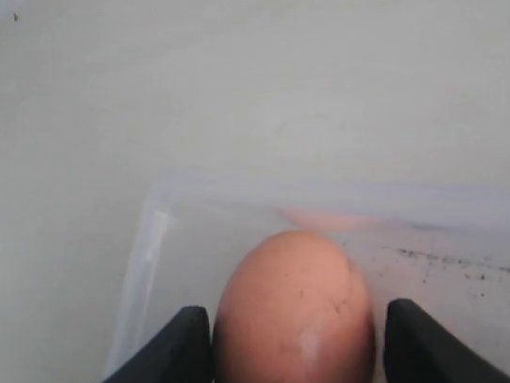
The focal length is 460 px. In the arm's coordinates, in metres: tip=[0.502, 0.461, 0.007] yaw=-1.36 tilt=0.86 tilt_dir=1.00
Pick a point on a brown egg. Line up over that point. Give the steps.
Brown egg: at (295, 338)
Going straight down, the gripper lands at: (298, 339)
Gap right in the image ≈ 0.011 m
Gap up in the image ≈ 0.002 m
Image right, in the arm's axes = (cos(yaw), sin(yaw)) = (cos(-1.36), sin(-1.36)) = (0.209, -0.978)
Image up, in the arm's axes = (-sin(yaw), cos(yaw)) = (0.978, 0.209)
Move = gap right · image right + gap up · image up = 0.011 · (0.209, -0.978) + 0.002 · (0.978, 0.209) = (0.004, -0.010) m
Goal = tip + move = (0.502, 0.461) + (0.004, -0.010) = (0.506, 0.451) m
Distance to move = √(0.004² + (-0.010)²) = 0.011 m
Lined up before the move (within 0.02 m)? 0.011 < 0.02, so yes
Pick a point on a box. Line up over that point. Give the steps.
Box: at (498, 264)
Going straight down, the gripper lands at: (298, 339)
Gap right in the image ≈ 0.042 m
Gap up in the image ≈ 0.021 m
Image right, in the arm's axes = (cos(yaw), sin(yaw)) = (cos(-1.36), sin(-1.36)) = (0.209, -0.978)
Image up, in the arm's axes = (-sin(yaw), cos(yaw)) = (0.978, 0.209)
Move = gap right · image right + gap up · image up = 0.042 · (0.209, -0.978) + 0.021 · (0.978, 0.209) = (0.029, -0.037) m
Goal = tip + move = (0.502, 0.461) + (0.029, -0.037) = (0.531, 0.424) m
Distance to move = √(0.029² + (-0.037)²) = 0.047 m
Lined up before the move (within 0.02 m)? 0.047 ≥ 0.02, so no
